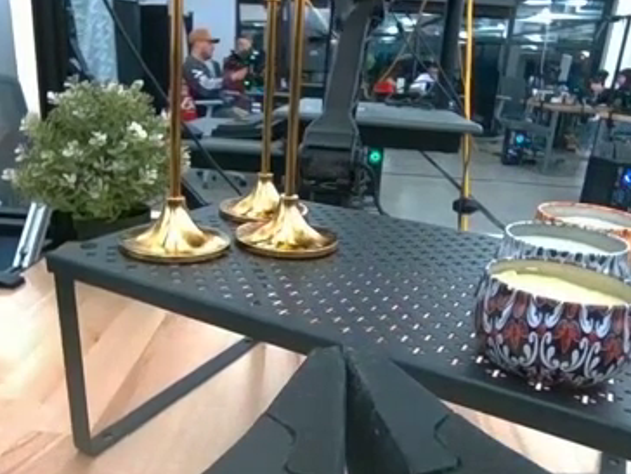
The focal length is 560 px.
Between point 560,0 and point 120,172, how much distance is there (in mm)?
4928

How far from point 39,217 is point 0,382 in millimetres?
275

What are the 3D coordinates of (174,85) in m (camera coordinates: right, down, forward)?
(-0.078, -0.083, 0.311)

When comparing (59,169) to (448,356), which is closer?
(448,356)

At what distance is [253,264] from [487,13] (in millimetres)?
5101

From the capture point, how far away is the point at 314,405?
0.074 m

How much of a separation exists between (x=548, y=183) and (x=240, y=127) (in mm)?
4474

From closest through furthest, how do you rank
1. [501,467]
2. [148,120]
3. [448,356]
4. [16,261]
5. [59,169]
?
1. [501,467]
2. [448,356]
3. [59,169]
4. [148,120]
5. [16,261]

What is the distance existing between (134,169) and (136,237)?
0.814ft

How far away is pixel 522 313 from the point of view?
206mm

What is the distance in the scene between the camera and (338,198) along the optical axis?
74.9cm

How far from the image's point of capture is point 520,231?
0.297m

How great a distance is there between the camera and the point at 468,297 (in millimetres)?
297

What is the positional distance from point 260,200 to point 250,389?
0.153m

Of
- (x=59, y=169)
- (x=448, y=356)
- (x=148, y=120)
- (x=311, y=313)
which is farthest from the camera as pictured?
(x=148, y=120)

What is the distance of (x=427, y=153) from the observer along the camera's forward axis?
4.374 ft

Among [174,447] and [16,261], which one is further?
[16,261]

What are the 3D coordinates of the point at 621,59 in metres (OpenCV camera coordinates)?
(2.363, -1.363, 4.518)

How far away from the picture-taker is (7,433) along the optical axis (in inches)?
14.42

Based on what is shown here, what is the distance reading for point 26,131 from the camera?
1.873 ft

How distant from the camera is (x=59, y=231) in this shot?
0.674 metres

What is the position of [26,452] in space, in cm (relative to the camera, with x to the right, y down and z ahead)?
(-18.9, 14.0, 34.9)

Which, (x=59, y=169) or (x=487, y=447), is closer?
(x=487, y=447)
